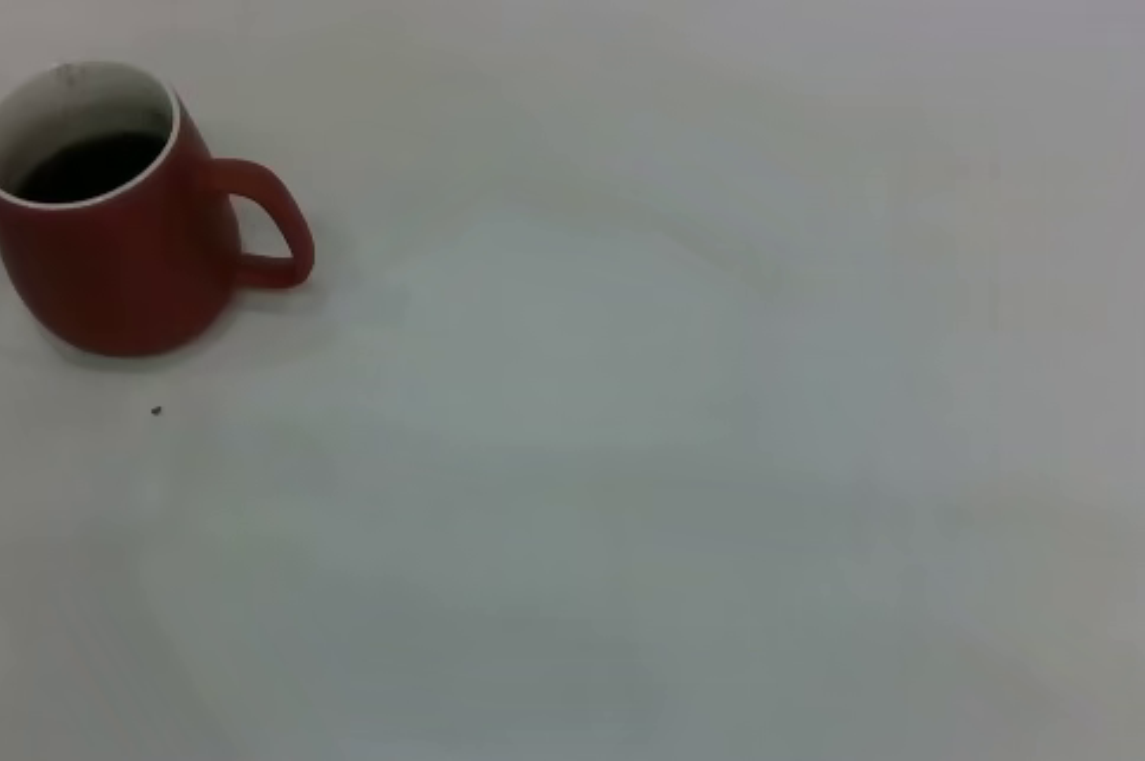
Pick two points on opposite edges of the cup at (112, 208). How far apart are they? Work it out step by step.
Real size ~ 9.2 cm
Opposite edges: (5, 266), (212, 156)
Apparent size = sqrt((212 - 5)**2 + (266 - 156)**2) = 234 px
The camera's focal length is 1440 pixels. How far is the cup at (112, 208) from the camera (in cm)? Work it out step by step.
Distance from the camera = focal length * real size / apparent size = 1440 * 9.2 / 234 = 56.6 cm
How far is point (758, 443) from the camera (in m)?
0.575
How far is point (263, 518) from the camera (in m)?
0.565
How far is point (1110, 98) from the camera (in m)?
0.665
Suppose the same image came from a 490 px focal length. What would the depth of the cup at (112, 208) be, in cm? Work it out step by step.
Distance from the camera = focal length * real size / apparent size = 490 * 9.2 / 234 = 19.3 cm
